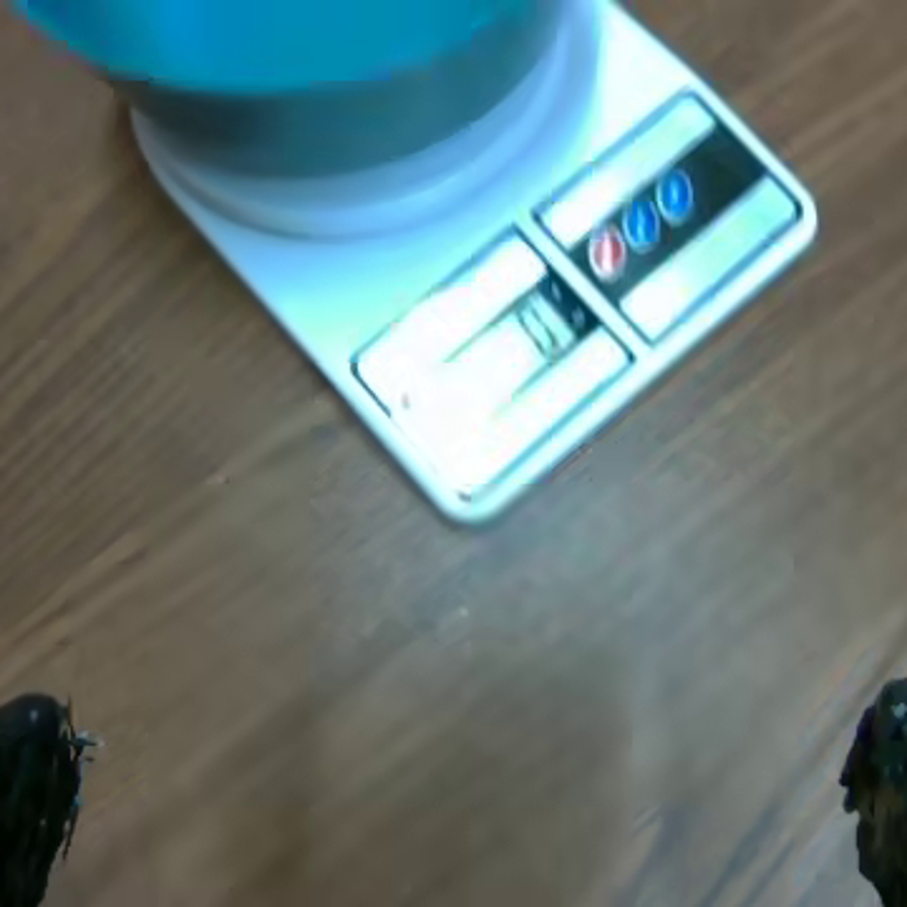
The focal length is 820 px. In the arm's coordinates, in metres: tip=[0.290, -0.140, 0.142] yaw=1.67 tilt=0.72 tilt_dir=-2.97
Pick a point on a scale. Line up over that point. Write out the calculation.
Scale: at (497, 275)
Spot straight below the gripper: (505, 704)
Error right in the image: about -0.001 m
Error up in the image: about 0.125 m
Image right, in the arm's axes = (cos(yaw), sin(yaw)) = (cos(1.67), sin(1.67)) = (-0.099, 0.995)
Image up, in the arm's axes = (-sin(yaw), cos(yaw)) = (-0.995, -0.099)
Move = error right * image right + error up * image up = -0.001 * (-0.099, 0.995) + 0.125 * (-0.995, -0.099) = (-0.124, -0.013) m
New position = tip + move = (0.290, -0.140) + (-0.124, -0.013) = (0.166, -0.153) m
Length of the move = sqrt((-0.124)^2 + (-0.013)^2) = 0.125 m
Lined up to begin with (within 0.02 m)? 0.125 >= 0.02, so no
